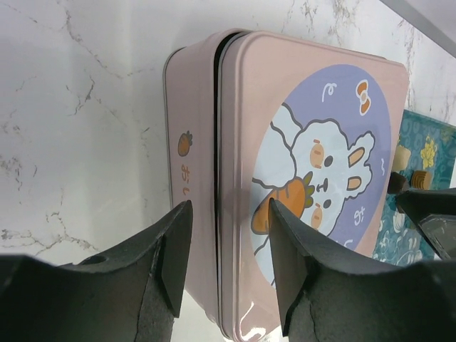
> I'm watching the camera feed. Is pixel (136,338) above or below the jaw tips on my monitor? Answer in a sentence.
Pixel (136,338) appears below the jaw tips in the photo.
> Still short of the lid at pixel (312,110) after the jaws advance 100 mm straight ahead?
nope
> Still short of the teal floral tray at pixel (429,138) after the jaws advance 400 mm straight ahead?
nope
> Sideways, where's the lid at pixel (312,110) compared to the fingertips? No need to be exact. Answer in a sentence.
The side offset from the fingertips to the lid at pixel (312,110) works out to 49 mm to the right.
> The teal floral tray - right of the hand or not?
yep
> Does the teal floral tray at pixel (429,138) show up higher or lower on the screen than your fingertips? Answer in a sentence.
The teal floral tray at pixel (429,138) is higher in the picture.
